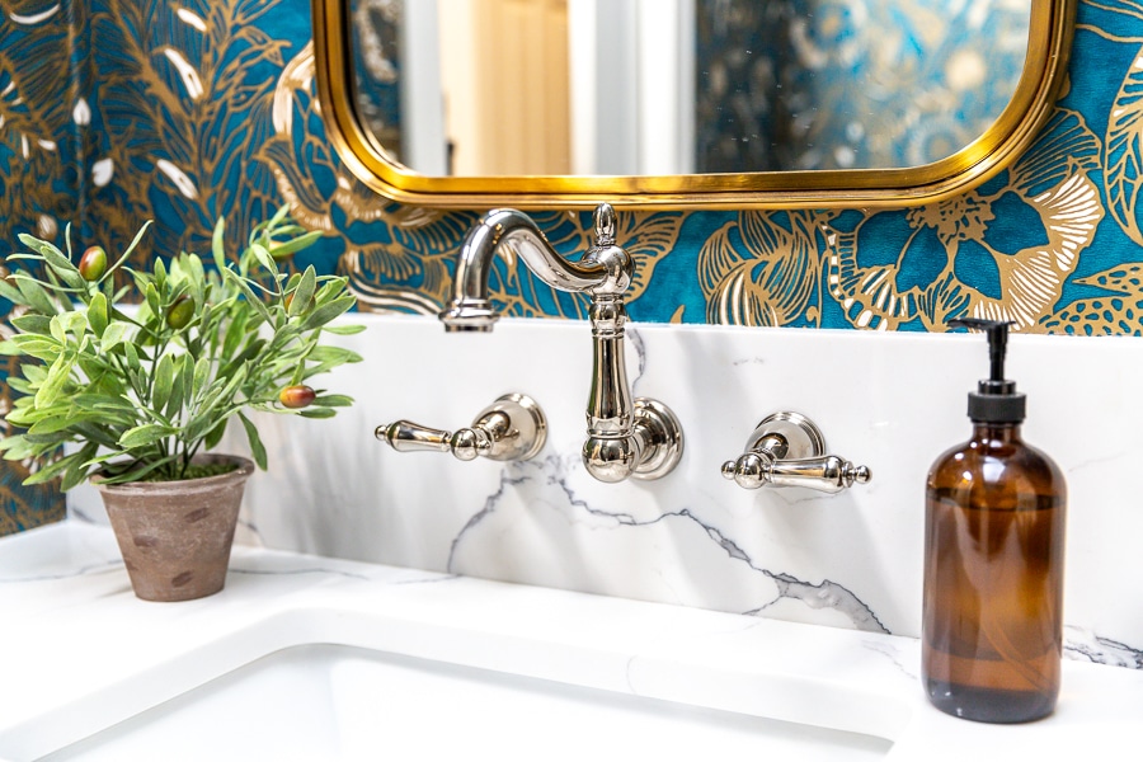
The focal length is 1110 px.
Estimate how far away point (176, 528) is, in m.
0.96
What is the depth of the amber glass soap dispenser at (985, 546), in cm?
69.3
